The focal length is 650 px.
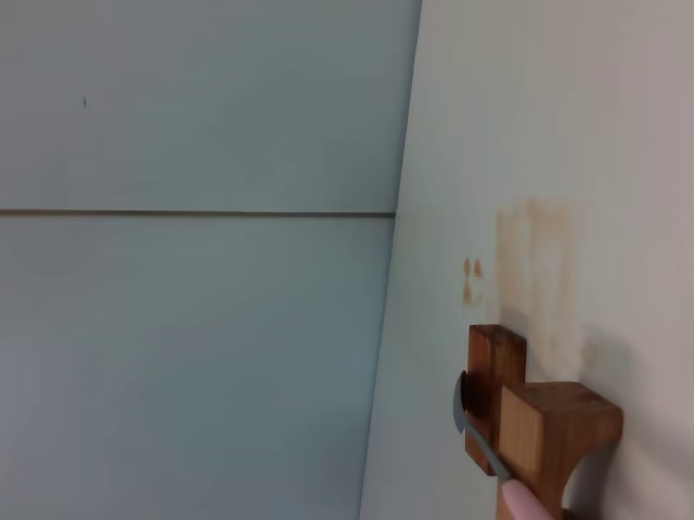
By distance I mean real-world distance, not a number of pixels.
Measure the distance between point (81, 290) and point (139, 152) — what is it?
4.65 inches

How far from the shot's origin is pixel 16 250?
489 mm

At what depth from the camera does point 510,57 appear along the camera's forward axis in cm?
30.5

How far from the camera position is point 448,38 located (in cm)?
39.4

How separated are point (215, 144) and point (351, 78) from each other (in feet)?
0.37

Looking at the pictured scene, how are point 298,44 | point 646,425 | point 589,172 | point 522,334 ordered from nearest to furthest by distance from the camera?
point 646,425 < point 589,172 < point 522,334 < point 298,44

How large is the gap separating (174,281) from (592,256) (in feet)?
1.20

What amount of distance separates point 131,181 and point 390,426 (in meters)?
0.27

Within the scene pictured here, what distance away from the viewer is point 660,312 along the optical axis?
197 millimetres

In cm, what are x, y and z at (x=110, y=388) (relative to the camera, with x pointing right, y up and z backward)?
(-19.8, -10.3, -53.6)

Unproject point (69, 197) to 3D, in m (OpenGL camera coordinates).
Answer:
(-0.208, 0.047, -0.484)

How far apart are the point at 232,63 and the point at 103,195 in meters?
0.14

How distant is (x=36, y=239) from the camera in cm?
48.9

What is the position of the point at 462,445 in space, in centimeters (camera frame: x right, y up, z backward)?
(6.0, -10.2, -36.4)

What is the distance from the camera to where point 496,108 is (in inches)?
12.64

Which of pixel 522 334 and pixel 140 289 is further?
pixel 140 289

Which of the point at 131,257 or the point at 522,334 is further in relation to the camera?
the point at 131,257

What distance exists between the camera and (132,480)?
563 mm

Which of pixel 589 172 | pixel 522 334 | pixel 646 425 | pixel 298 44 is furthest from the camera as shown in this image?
pixel 298 44

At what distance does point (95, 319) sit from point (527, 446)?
1.302 feet

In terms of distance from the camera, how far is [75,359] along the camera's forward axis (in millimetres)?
523

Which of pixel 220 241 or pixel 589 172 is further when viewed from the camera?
pixel 220 241

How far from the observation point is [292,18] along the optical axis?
0.47m
